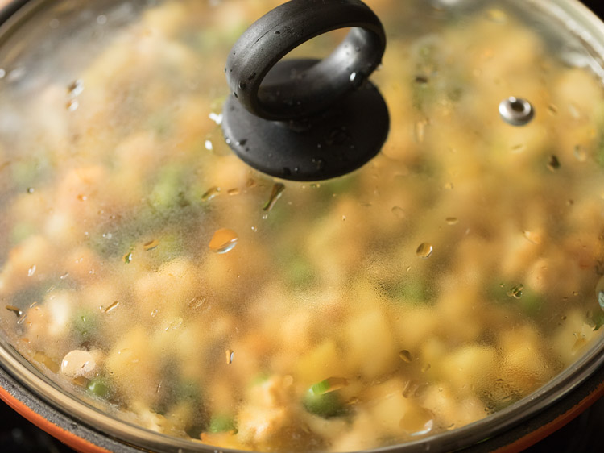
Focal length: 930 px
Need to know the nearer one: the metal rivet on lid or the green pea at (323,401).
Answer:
the green pea
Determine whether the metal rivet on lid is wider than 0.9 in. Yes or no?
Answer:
no
